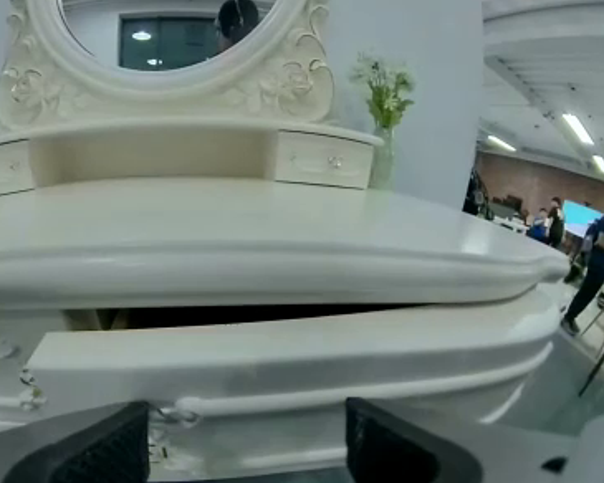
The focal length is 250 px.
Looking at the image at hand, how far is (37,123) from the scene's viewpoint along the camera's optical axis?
0.282m

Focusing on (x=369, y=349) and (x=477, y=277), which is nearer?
(x=369, y=349)

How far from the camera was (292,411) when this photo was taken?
8.5 centimetres

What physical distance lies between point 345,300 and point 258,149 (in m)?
0.356

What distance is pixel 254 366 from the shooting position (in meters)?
0.079

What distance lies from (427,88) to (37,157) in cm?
87.4

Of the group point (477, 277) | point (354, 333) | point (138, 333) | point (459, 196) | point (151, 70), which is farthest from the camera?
point (459, 196)

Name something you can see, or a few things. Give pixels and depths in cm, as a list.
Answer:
- drawer (293, 348): 8.8 cm
- small green plant (386, 108): 46.8 cm

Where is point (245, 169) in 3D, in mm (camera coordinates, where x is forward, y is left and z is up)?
(436, 97, 131)

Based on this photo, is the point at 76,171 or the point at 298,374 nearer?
the point at 298,374

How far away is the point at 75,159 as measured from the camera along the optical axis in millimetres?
323

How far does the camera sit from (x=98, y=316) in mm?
106

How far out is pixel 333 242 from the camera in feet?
0.391

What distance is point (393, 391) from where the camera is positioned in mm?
97

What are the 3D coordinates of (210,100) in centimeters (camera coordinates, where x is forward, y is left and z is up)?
(41.3, 15.5, 26.6)

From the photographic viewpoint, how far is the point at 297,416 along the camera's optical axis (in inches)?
3.43

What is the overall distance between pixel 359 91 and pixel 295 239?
482mm

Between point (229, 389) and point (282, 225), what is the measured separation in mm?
88
